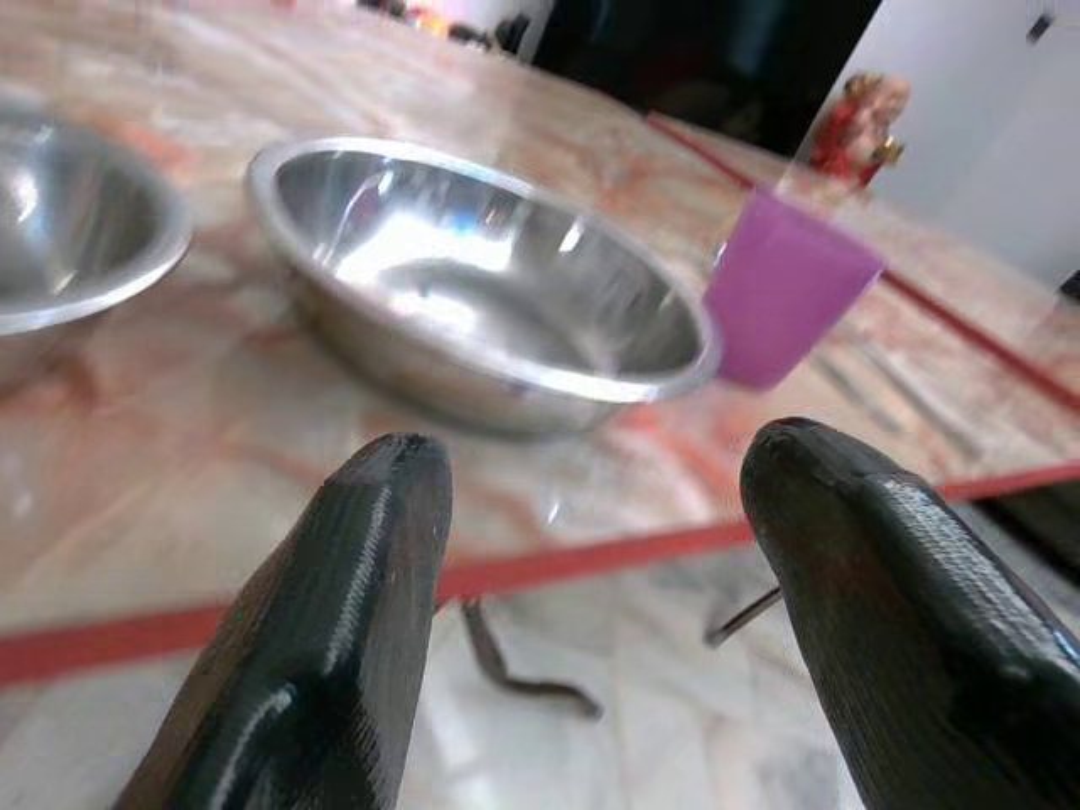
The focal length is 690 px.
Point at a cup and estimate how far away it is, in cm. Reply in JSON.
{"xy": [785, 287], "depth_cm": 30.1}
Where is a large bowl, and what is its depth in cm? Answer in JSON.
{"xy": [481, 279], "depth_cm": 28.1}
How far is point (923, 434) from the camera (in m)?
0.373
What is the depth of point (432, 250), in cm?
27.4
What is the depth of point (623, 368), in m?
0.266
